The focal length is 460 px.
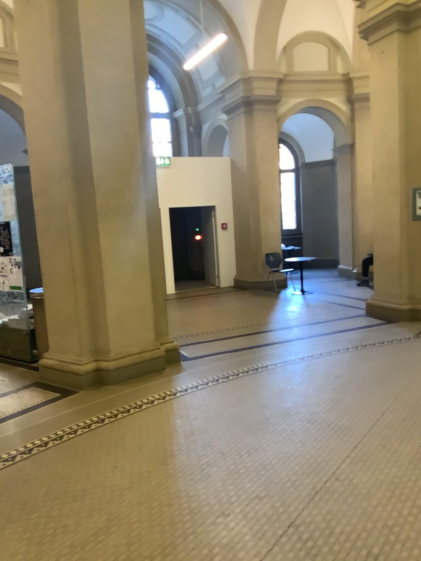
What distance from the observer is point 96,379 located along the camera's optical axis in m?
4.67

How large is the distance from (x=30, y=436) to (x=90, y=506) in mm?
1145

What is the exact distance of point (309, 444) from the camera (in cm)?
313

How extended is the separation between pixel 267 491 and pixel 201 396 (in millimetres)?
1568

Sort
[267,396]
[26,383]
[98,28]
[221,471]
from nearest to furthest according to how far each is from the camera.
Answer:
1. [221,471]
2. [267,396]
3. [98,28]
4. [26,383]

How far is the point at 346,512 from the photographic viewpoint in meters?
2.41

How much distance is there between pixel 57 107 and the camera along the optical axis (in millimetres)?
4512

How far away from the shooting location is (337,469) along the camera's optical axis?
9.21 ft

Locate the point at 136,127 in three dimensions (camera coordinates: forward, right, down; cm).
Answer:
(470, -75, -150)

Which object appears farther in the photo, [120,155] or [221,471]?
[120,155]

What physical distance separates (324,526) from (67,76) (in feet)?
14.1

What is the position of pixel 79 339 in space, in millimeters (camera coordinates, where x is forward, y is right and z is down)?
(4680, -1323, 662)

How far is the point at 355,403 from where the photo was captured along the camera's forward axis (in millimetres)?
3752

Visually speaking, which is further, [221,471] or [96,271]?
[96,271]

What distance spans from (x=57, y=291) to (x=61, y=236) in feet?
1.88

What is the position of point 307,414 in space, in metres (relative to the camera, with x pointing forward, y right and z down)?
(3.62, 0.76, 1.10)

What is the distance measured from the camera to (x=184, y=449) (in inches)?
126

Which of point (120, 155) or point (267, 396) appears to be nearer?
point (267, 396)

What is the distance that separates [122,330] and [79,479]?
2062 mm

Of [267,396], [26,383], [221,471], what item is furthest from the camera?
[26,383]

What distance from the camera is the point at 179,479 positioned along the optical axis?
9.22ft

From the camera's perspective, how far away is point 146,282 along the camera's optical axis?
4.97 metres

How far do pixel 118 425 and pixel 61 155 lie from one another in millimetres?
2644
